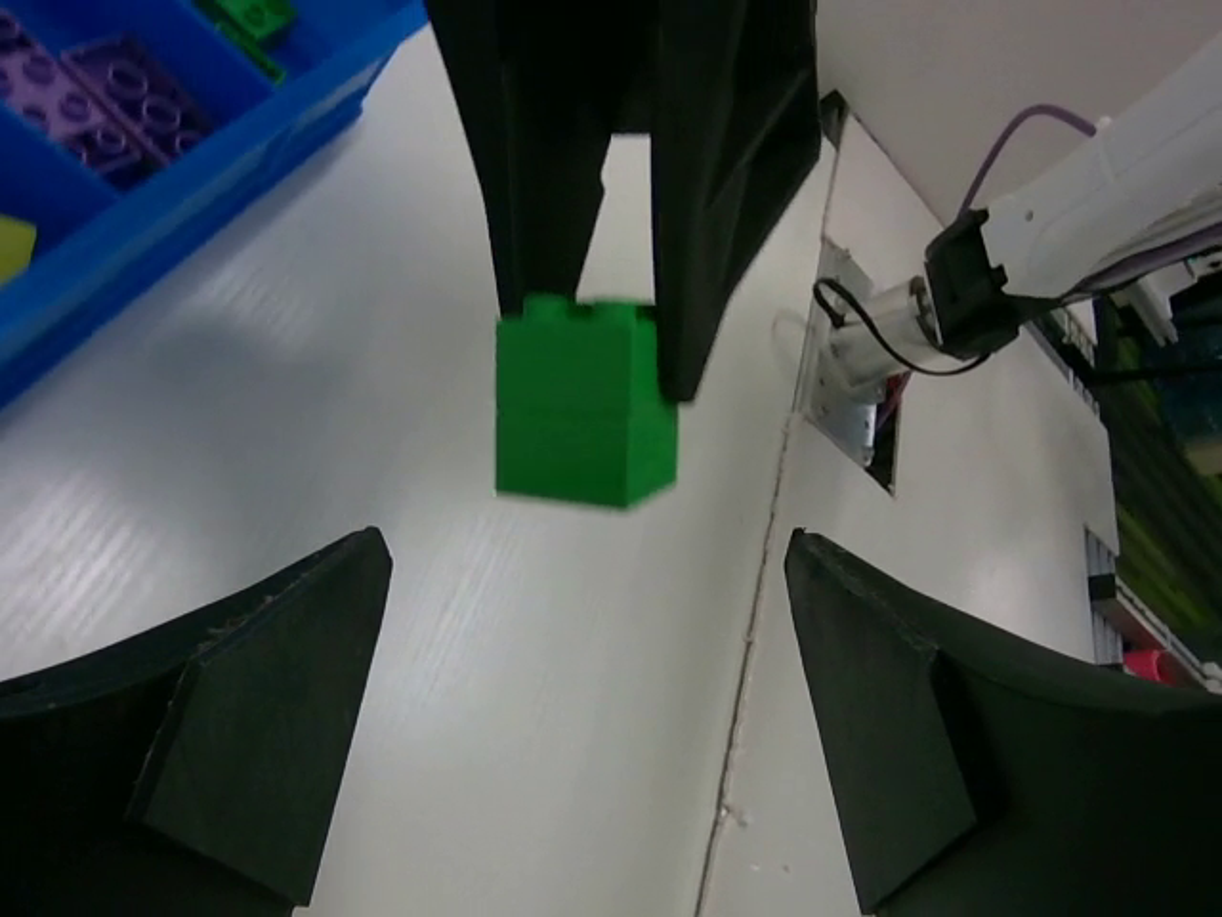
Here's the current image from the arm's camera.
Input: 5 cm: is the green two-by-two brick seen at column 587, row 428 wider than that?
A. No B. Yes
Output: A. No
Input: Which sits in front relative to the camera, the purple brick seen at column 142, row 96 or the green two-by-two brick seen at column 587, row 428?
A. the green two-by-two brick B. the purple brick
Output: A. the green two-by-two brick
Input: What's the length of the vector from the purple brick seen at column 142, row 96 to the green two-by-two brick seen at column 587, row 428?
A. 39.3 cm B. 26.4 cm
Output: B. 26.4 cm
